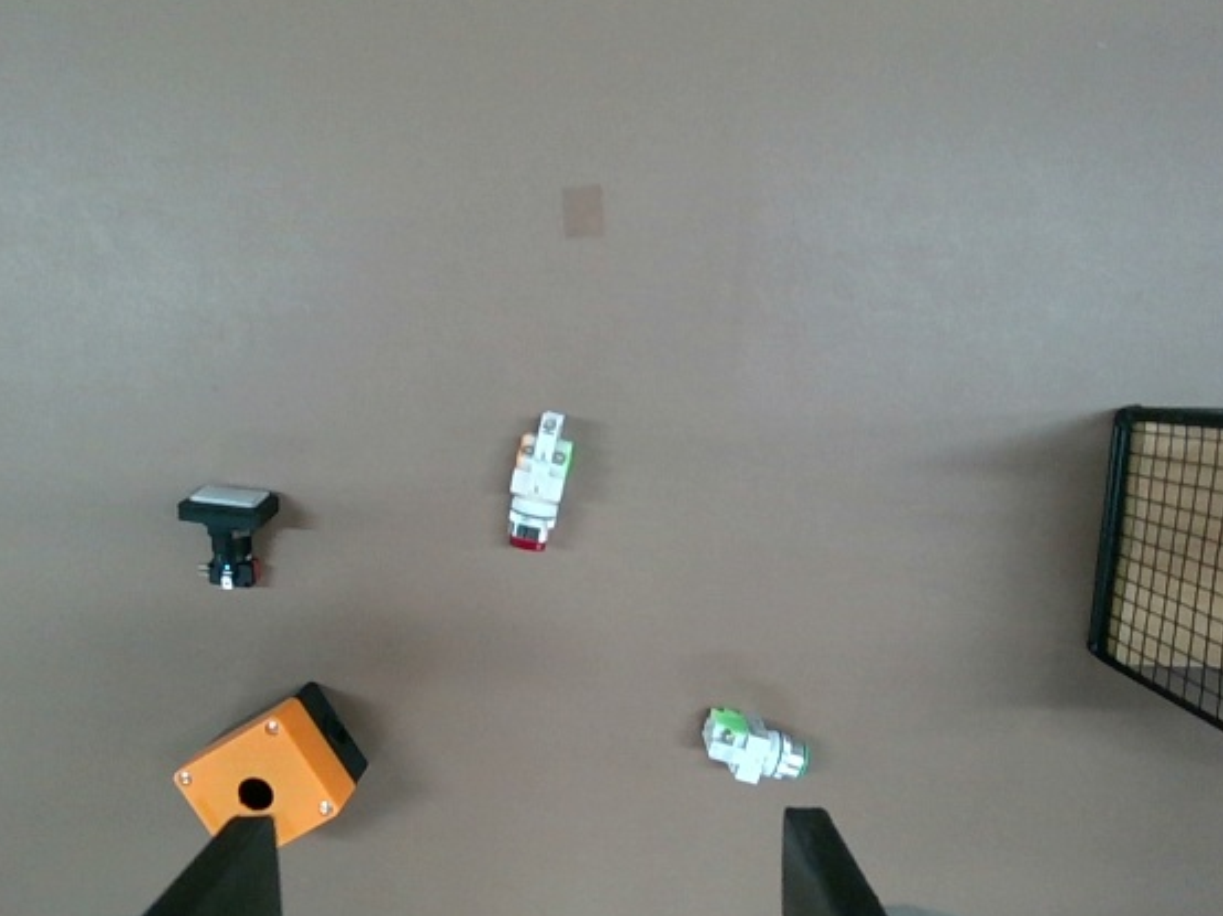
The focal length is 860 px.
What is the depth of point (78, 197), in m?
0.520
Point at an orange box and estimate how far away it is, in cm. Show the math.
Location: (290, 764)
Edges: (242, 726), (308, 831)
Size in pixels = √((308 − 242)² + (831 − 726)²) = 124 px
Real size ≈ 7.4 cm
Depth = focal length × real size ÷ size in pixels = 860 × 7.4 ÷ 124 = 51.3 cm
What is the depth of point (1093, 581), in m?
0.536
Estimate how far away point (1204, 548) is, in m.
0.447
